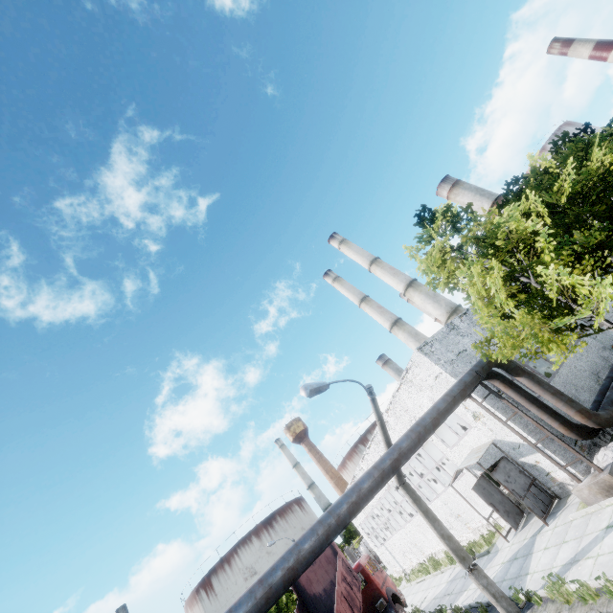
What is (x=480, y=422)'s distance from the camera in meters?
14.4

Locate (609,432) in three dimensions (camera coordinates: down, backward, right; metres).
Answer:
(5.39, -13.11, 12.97)

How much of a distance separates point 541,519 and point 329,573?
1032cm

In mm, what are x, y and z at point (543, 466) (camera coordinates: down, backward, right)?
(6666, -12734, 9849)

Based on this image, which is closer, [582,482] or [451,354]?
[582,482]

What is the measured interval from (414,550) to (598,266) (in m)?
25.4

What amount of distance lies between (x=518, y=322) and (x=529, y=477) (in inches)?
332

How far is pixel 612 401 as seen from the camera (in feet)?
38.3

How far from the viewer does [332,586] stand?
1537 centimetres

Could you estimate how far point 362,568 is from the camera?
1650 centimetres

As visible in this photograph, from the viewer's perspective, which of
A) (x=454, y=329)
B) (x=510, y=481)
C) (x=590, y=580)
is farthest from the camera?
(x=454, y=329)

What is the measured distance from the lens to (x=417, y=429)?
401 inches

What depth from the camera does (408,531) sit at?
23734 mm

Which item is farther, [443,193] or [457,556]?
[443,193]

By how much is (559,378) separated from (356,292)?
33.6 m

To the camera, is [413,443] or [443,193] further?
[443,193]

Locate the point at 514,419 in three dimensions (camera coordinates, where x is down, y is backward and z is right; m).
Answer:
(4.86, -13.23, 8.99)

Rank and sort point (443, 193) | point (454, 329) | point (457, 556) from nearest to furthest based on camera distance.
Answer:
point (457, 556)
point (454, 329)
point (443, 193)

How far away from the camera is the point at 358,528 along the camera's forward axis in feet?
104

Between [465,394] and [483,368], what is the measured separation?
1667mm

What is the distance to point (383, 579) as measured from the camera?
666 inches

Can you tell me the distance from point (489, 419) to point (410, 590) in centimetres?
1750

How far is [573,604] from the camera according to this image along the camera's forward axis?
7.75 m
